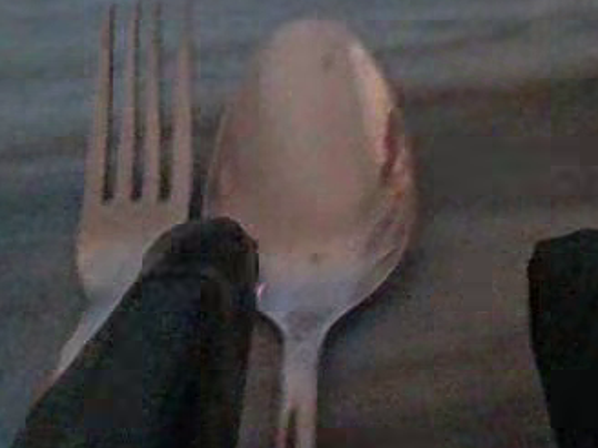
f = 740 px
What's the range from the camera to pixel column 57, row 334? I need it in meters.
approx. 0.130 meters
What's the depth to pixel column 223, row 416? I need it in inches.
approx. 3.2 inches
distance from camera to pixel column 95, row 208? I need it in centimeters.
approx. 14.8 centimeters
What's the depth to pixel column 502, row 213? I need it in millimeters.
approx. 138 millimeters
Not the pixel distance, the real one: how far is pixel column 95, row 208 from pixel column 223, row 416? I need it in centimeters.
approx. 7.7 centimeters
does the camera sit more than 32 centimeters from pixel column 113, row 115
no
